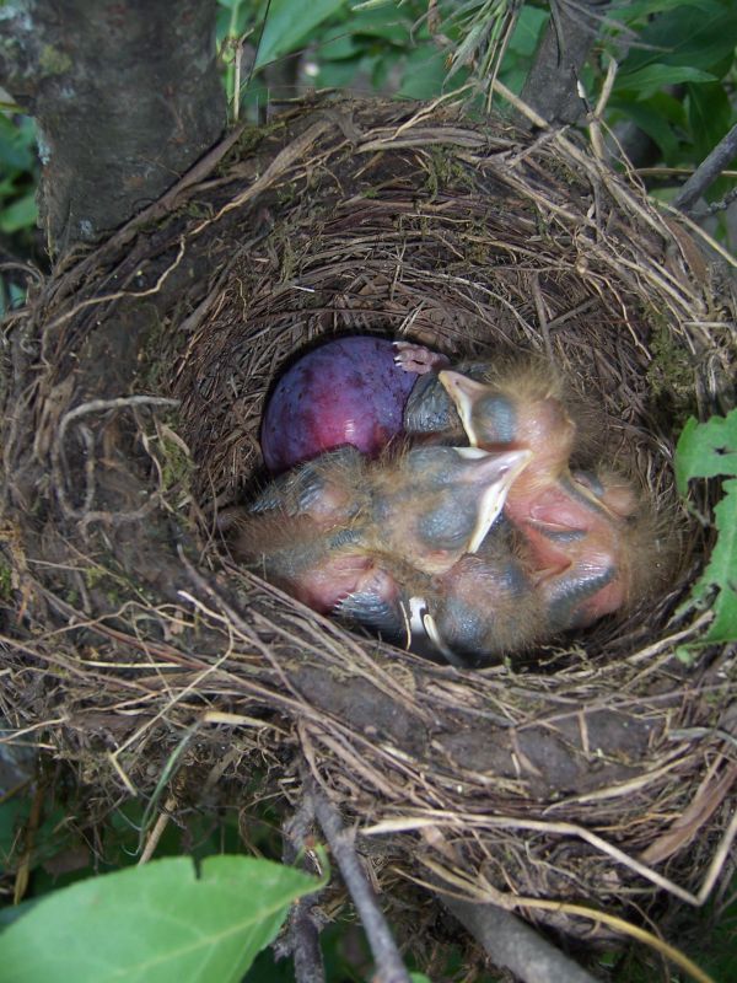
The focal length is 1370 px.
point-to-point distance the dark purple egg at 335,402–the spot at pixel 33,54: 7.5 centimeters
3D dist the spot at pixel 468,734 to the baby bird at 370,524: 3.9 centimeters
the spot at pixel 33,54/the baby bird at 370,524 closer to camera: the spot at pixel 33,54
